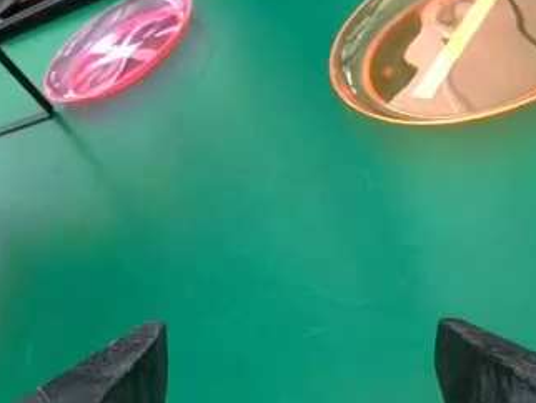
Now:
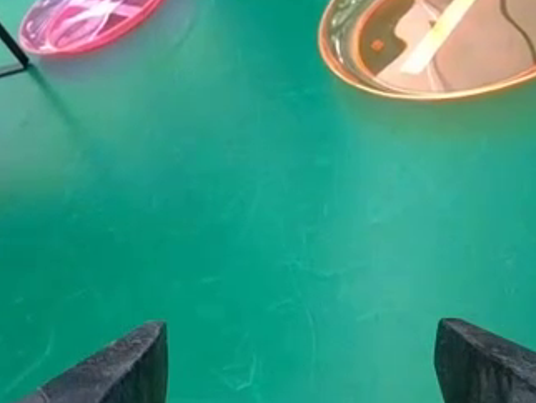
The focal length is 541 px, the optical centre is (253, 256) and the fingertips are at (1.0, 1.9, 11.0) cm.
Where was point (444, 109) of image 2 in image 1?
[462, 131]
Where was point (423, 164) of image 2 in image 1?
[443, 187]
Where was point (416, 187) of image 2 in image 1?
[440, 211]
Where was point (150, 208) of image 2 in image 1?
[176, 245]
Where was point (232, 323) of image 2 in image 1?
[261, 356]
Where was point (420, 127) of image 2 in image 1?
[439, 151]
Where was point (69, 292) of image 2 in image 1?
[102, 331]
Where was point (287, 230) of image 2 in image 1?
[311, 261]
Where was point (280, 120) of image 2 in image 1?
[297, 153]
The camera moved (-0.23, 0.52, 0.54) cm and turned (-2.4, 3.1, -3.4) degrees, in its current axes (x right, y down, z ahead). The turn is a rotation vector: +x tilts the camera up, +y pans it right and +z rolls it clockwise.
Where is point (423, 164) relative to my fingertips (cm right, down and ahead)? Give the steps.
Same point in image 1: (443, 187)
Lens distortion: small
Corrected for the turn = (443, 187) rotated by (2.4, -3.1, 3.4) degrees = (416, 176)
Parallax in y = 176 − 164 = 12 px
Pixels from centre = 176 − 256 = -80 px
Depth = (focal length × move down − pixels from centre × move ahead) ÷ parallax = (541 × 0.52 − (-80) × 0.54) ÷ 12 = (281.32 − (-43.2)) ÷ 12 = 324.52 ÷ 12 = 27.0 cm
Right of the camera = (x − centre x) × depth ÷ focal length = (423 − 253) × 27.0 ÷ 541 = 8.5 cm
Down from the camera = (y − centre y) × depth ÷ focal length = (164 − 256) × 27.0 ÷ 541 = -4.6 cm
From the fingertips = (right, down, depth) − fingertips = (8.5, -4.6, 27.0) − (1.0, 1.9, 11.0) = (7.5, -6.5, 16.0) cm
Is that point where the fingertips would close? no
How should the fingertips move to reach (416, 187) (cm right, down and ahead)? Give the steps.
Same point in image 1: (440, 211)
Lens distortion: small
Corrected for the turn = (440, 211) rotated by (2.4, -3.1, 3.4) degrees = (411, 199)
Parallax in y = 199 − 187 = 12 px
Pixels from centre = 199 − 256 = -57 px
Depth = (focal length × move down − pixels from centre × move ahead) ÷ parallax = (541 × 0.52 − (-57) × 0.54) ÷ 12 = (281.32 − (-30.78)) ÷ 12 = 312.1 ÷ 12 = 26.0 cm
Right of the camera = (x − centre x) × depth ÷ focal length = (416 − 253) × 26.0 ÷ 541 = 7.8 cm
Down from the camera = (y − centre y) × depth ÷ focal length = (187 − 256) × 26.0 ÷ 541 = -3.3 cm
From the fingertips = (right, down, depth) − fingertips = (7.8, -3.3, 26.0) − (1.0, 1.9, 11.0) = (6.8, -5.2, 15.0) cm
Is that point where the fingertips would close? no
